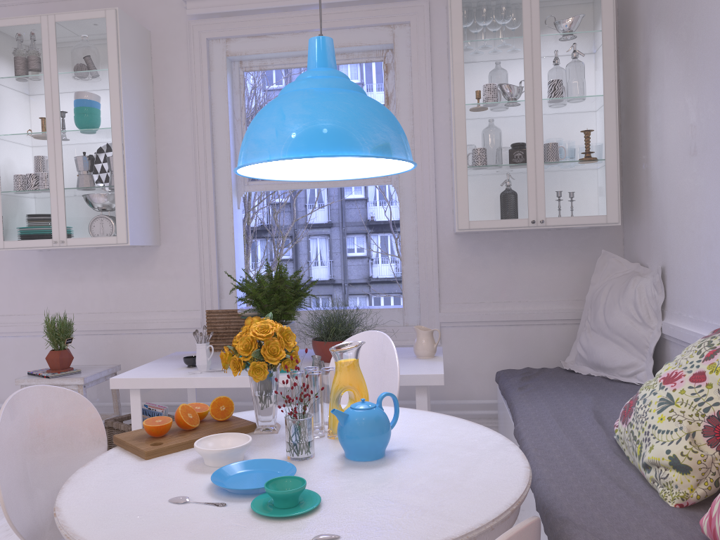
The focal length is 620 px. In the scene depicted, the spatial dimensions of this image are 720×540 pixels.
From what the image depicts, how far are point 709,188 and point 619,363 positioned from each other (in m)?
0.98

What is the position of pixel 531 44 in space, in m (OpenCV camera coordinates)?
(0.87, -1.14, 3.16)

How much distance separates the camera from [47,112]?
3495 mm

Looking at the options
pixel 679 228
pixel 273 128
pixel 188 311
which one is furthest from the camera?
pixel 188 311

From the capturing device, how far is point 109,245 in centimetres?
349

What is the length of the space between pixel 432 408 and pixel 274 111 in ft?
7.87

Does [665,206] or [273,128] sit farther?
[665,206]

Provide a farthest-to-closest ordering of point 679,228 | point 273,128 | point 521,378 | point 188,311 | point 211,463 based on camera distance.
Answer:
point 188,311 > point 521,378 > point 679,228 > point 273,128 > point 211,463

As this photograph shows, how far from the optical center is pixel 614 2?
122 inches

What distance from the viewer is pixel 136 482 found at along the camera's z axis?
148 cm

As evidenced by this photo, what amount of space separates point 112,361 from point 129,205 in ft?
3.51

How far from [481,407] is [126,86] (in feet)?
8.97

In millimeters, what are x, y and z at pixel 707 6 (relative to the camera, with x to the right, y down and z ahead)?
(1314, -995, 2356)

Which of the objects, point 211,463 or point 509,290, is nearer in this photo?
point 211,463

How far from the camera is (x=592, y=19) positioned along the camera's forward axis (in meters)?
3.12

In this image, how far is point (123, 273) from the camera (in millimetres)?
3893

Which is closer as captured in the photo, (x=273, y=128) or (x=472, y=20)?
(x=273, y=128)

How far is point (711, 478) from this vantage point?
5.09 feet

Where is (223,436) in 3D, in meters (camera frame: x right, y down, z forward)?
(-0.37, 0.45, 1.67)

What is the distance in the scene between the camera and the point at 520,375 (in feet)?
10.3

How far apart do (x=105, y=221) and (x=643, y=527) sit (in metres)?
3.02

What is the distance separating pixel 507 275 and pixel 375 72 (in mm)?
1465

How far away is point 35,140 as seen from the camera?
3.51m
